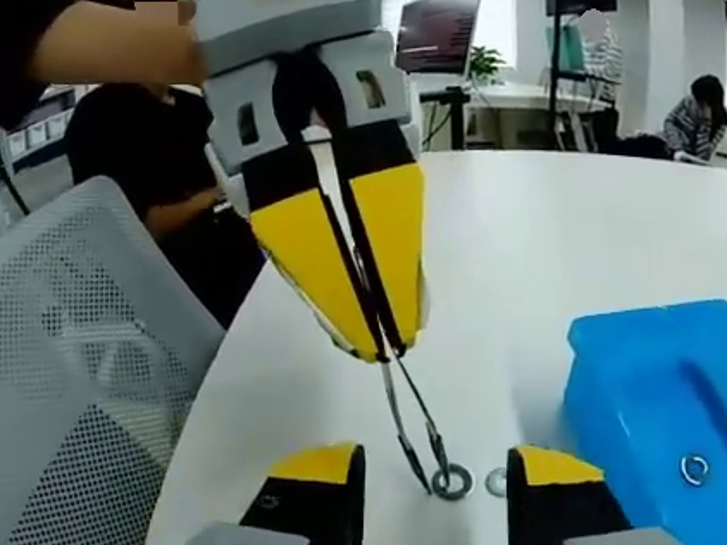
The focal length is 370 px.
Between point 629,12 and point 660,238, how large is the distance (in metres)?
4.796

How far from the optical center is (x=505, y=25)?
128.49 inches

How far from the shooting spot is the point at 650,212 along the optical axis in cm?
35.3

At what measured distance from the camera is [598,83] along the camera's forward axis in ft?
4.847

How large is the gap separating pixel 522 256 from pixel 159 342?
31.2 centimetres

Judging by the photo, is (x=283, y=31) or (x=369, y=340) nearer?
(x=369, y=340)

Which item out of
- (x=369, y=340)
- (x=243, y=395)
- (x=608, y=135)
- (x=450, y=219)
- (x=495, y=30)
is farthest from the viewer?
(x=495, y=30)

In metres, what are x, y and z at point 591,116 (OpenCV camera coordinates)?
(1.370, -1.011, 1.797)

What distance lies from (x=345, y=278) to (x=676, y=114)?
2.386 meters

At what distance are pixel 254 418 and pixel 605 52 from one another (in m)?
2.478

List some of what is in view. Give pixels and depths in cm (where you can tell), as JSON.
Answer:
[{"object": "grey mesh chair", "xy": [43, 435]}, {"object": "dark washer", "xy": [450, 482], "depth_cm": 14.6}]

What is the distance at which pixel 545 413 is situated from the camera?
0.167 metres

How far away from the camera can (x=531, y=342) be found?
0.699 feet

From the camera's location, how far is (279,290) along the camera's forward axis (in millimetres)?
311

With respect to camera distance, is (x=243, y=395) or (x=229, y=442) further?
(x=243, y=395)

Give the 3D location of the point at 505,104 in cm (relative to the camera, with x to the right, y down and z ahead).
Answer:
(77.6, -98.7, 182.8)

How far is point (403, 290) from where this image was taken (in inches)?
3.39

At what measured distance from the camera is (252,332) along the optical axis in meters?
0.267
